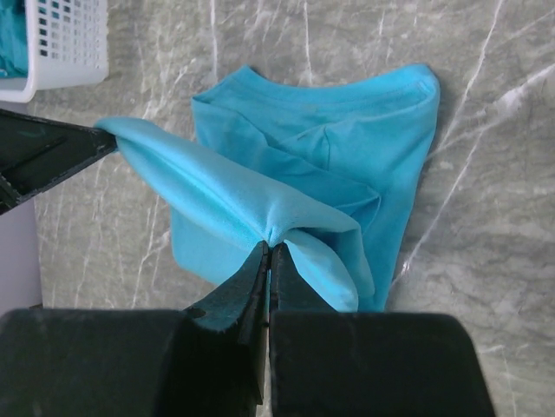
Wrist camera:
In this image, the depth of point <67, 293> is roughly 61.8cm.
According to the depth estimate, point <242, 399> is 7.0cm from the camera.
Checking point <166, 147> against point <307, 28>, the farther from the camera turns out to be point <307, 28>.
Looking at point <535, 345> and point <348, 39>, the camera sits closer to point <535, 345>.
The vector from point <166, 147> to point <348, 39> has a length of 16.8cm.
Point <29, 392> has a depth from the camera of 2.9cm.
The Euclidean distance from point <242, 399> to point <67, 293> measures 68.3cm.
